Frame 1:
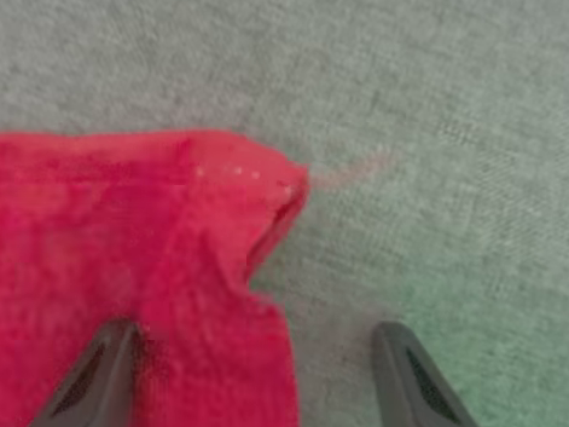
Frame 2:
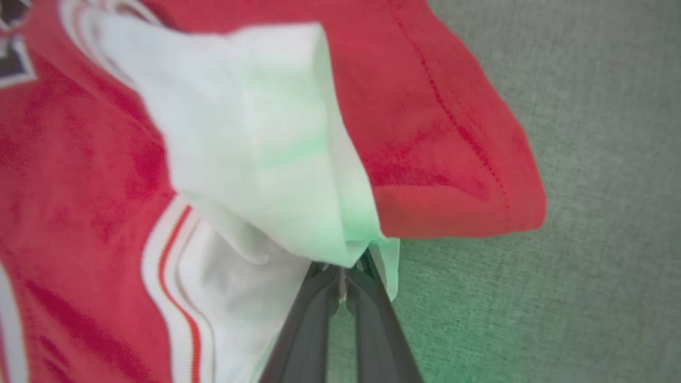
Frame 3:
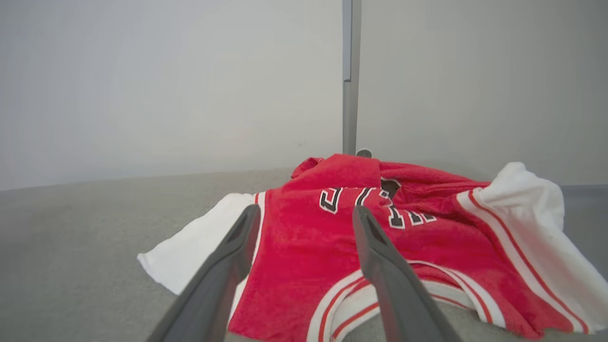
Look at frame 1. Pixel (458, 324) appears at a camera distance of 12.3 centimeters.
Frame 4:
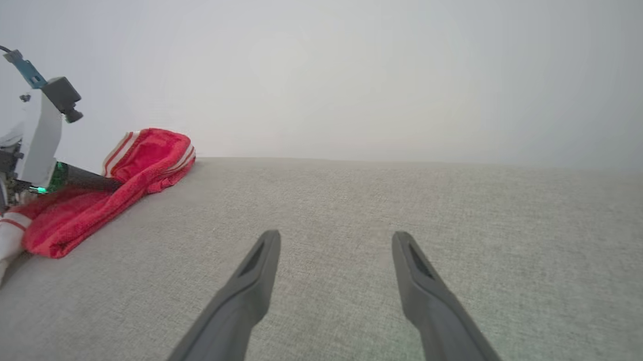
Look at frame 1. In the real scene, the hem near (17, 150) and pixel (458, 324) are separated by 9.2 centimeters, point to point.
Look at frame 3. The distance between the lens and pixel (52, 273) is 25.7 centimeters.
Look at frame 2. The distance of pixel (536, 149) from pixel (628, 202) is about 3.8 centimeters.
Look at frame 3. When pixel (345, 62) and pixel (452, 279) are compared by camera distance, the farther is pixel (345, 62).
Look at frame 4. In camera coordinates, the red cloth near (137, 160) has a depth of 41.4 centimeters.
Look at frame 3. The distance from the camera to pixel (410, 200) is 25.5 centimeters.
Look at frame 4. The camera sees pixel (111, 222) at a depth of 33.5 centimeters.
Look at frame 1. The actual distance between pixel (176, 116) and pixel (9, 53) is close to 3.7 centimeters.
